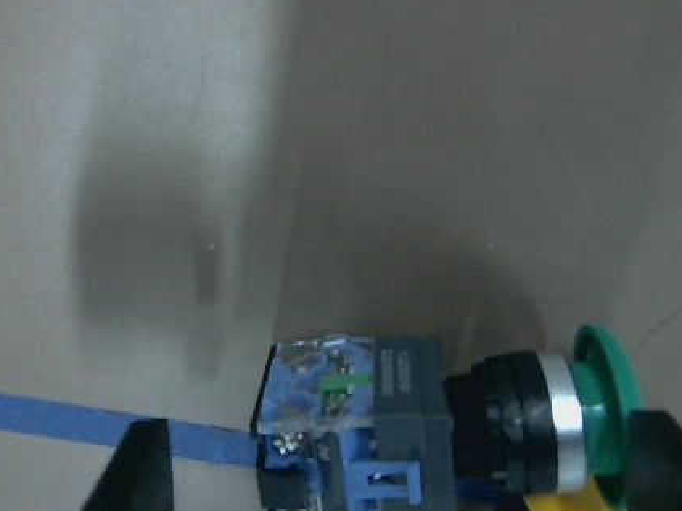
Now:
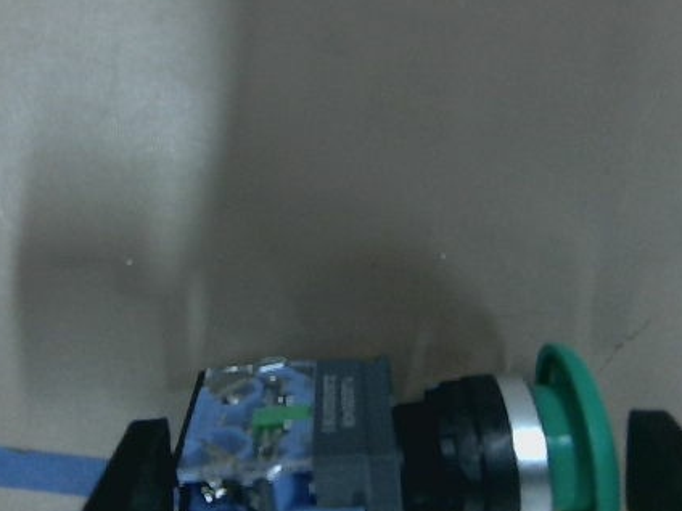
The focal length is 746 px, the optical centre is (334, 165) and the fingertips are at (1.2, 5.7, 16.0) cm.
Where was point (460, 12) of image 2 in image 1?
[506, 25]
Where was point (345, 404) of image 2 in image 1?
[401, 373]
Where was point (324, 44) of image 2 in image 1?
[383, 54]
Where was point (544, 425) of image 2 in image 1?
[580, 395]
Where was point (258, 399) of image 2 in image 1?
[323, 369]
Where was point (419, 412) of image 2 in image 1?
[467, 383]
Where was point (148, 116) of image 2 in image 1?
[230, 119]
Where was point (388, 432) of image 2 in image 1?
[440, 398]
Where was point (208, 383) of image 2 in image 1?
[279, 354]
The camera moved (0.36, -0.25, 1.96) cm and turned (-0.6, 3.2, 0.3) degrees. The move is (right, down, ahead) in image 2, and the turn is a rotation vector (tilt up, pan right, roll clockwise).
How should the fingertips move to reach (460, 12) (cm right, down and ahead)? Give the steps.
Same point in image 1: (506, 25)
Lens distortion: small
Corrected for the turn = (506, 25) rotated by (0.6, -3.2, -0.3) degrees = (462, 18)
Parallax in y = 18 - 12 = 6 px, too small to triangulate
Estimated depth ≈ 14.8 cm
Right of the camera = (x - centre x) · depth / focal length = (460 - 334) · 14.8 / 746 = 2.5 cm
Down from the camera = (y - centre y) · depth / focal length = (12 - 165) · 14.8 / 746 = -3.0 cm
From the fingertips = (right, down, depth) - fingertips = (2.5, -3.0, 14.8) - (1.2, 5.7, 16.0) = (1.3, -8.7, -1.2) cm
Between the fingers? no
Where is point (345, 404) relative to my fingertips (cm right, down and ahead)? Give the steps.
Same point in image 1: (401, 373)
Lens distortion: small
Corrected for the turn = (401, 373) rotated by (0.6, -3.2, -0.3) degrees = (360, 364)
Parallax in y = 364 - 404 = -40 px
Pixels from centre = 364 - 165 = 199 px
Depth = (focal length · move down - pixels from centre · move ahead) / parallax = (746 · (-0.25) - 199 · 1.96) / (-40) = (-186.5 - 390.04) / (-40) = -576.54 / (-40) = 14.4 cm
Right of the camera = (x - centre x) · depth / focal length = (345 - 334) · 14.4 / 746 = 0.2 cm
Down from the camera = (y - centre y) · depth / focal length = (404 - 165) · 14.4 / 746 = 4.6 cm
From the fingertips = (right, down, depth) - fingertips = (0.2, 4.6, 14.4) - (1.2, 5.7, 16.0) = (-1.0, -1.1, -1.6) cm
Between the fingers? maybe
